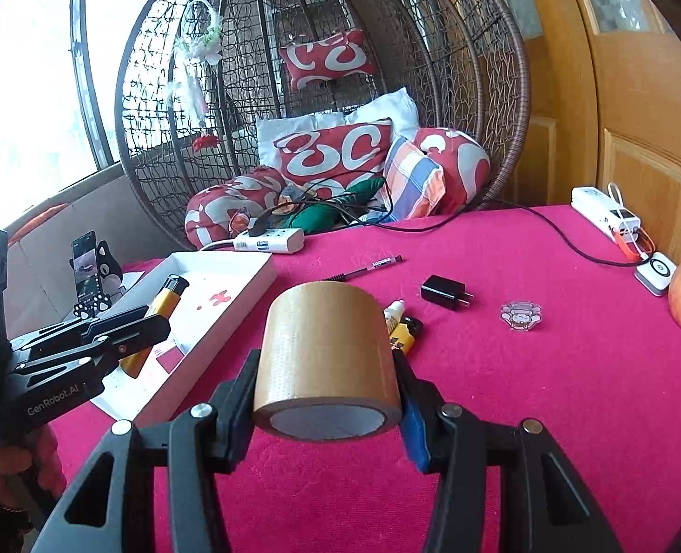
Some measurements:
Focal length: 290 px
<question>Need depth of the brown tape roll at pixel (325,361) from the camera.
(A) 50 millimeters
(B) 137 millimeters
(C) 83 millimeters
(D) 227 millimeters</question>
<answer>C</answer>
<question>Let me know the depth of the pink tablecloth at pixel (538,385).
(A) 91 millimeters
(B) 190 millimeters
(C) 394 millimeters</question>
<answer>B</answer>
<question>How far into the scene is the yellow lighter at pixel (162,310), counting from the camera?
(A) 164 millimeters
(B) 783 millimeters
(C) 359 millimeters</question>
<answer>A</answer>
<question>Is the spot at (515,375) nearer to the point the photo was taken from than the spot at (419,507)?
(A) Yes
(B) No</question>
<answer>B</answer>
